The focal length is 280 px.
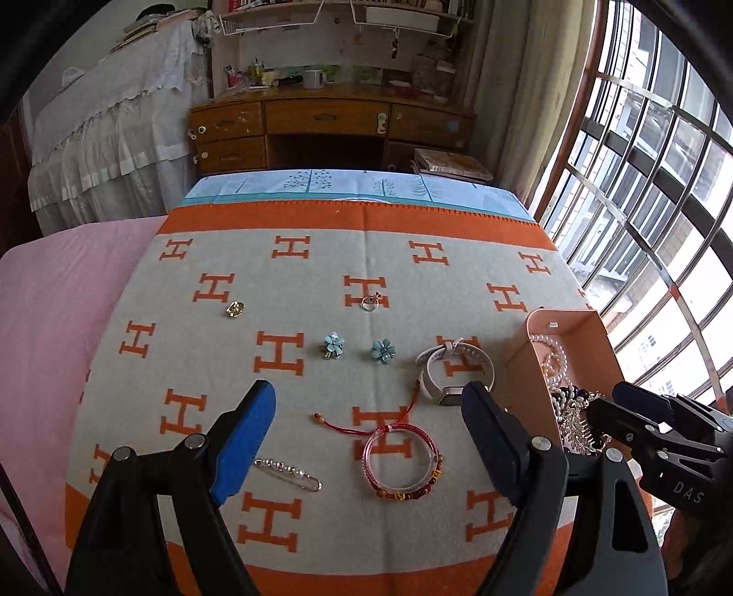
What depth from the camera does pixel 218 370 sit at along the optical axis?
228 millimetres

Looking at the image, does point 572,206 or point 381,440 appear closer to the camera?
point 381,440

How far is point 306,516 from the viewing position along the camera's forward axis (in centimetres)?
16.3

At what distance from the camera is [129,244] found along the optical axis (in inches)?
19.94

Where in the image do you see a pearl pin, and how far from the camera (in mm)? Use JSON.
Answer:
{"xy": [288, 472], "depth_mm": 183}

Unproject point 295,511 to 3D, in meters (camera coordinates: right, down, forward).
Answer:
(-0.051, 0.147, 0.164)

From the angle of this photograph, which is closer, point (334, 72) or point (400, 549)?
point (400, 549)

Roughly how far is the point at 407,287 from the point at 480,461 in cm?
19.6

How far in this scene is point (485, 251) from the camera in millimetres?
367

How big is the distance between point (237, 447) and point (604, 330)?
0.350m

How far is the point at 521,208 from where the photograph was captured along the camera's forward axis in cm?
48.0

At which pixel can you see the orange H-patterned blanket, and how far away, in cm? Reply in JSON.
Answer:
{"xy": [320, 256], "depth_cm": 32.9}

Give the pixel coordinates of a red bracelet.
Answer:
(401, 463)

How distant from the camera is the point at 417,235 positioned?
0.372 m

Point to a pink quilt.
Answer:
[50,321]

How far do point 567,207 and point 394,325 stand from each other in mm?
890

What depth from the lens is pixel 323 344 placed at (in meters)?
0.256

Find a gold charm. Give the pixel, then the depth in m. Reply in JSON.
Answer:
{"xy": [235, 309], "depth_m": 0.268}

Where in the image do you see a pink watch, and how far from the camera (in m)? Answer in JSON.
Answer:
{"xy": [453, 372], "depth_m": 0.248}

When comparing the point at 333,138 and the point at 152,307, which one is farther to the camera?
the point at 333,138

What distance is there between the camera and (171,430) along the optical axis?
0.187m

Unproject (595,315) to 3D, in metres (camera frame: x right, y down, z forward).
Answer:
(0.270, 0.005, 0.248)

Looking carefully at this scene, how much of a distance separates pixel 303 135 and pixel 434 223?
0.916 m
